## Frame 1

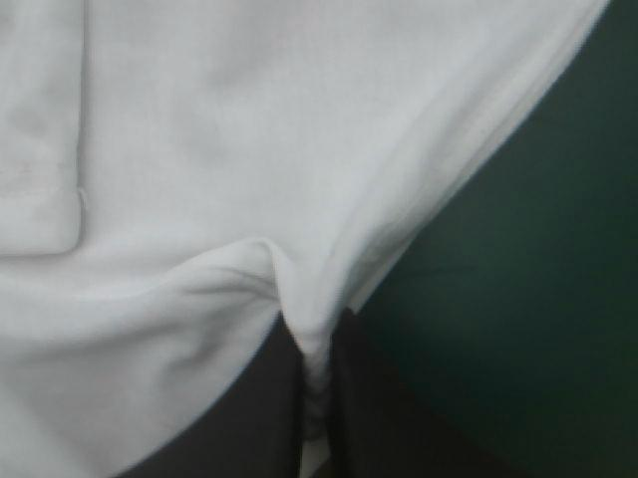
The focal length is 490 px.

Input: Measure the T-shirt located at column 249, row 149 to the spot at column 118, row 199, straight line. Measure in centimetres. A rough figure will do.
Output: 3 centimeters
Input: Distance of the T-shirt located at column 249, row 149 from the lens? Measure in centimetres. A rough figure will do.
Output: 11 centimeters
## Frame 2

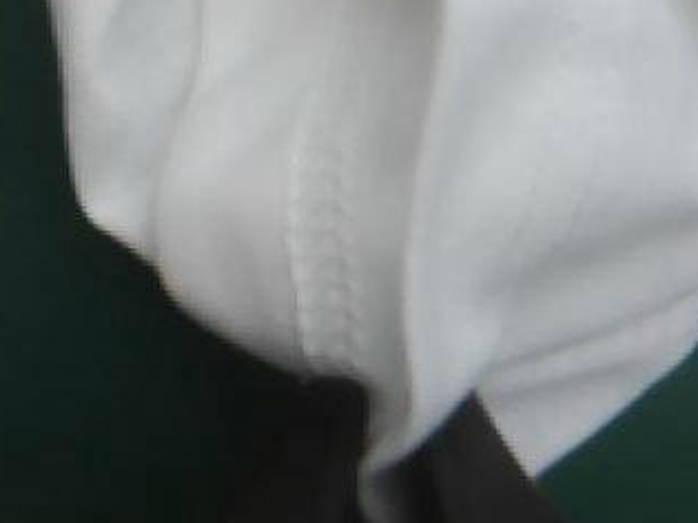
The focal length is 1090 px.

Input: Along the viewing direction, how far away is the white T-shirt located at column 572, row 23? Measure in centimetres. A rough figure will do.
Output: 11 centimeters
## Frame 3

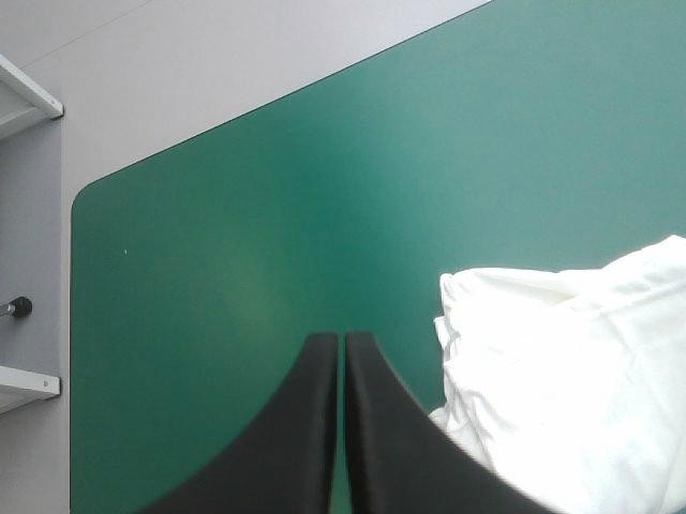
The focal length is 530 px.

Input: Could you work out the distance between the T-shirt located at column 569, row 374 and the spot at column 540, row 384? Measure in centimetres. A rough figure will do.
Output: 2 centimeters
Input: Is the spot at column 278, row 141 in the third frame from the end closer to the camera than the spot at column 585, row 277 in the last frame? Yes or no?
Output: Yes
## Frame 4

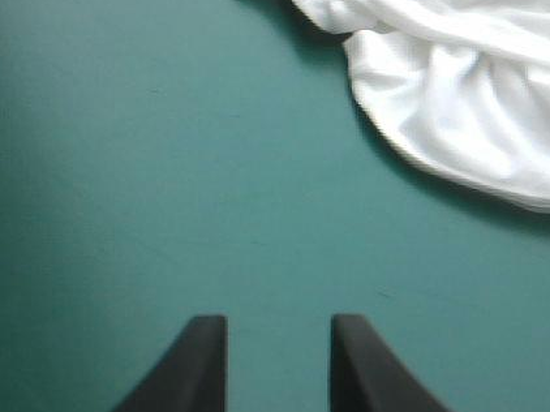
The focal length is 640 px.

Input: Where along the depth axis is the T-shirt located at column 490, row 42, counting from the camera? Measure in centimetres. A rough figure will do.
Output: 31 centimeters
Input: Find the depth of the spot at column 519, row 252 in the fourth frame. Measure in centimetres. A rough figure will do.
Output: 29 centimeters
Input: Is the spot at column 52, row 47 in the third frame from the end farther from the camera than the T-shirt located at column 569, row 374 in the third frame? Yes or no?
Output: No
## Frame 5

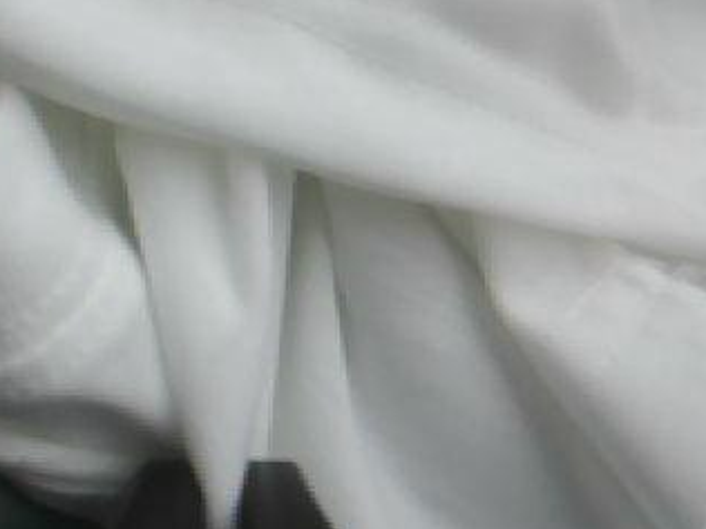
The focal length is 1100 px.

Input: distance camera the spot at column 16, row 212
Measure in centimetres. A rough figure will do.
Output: 9 centimeters
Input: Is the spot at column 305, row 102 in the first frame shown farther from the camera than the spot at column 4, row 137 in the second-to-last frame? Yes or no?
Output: No
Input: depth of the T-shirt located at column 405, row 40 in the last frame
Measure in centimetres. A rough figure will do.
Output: 11 centimeters
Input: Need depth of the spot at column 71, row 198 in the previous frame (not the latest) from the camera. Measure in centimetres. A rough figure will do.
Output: 29 centimeters
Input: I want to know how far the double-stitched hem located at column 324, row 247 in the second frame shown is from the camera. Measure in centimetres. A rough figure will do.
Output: 11 centimeters
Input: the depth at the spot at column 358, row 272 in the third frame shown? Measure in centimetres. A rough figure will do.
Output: 50 centimeters
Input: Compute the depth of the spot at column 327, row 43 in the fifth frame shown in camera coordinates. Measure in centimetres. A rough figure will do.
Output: 10 centimeters
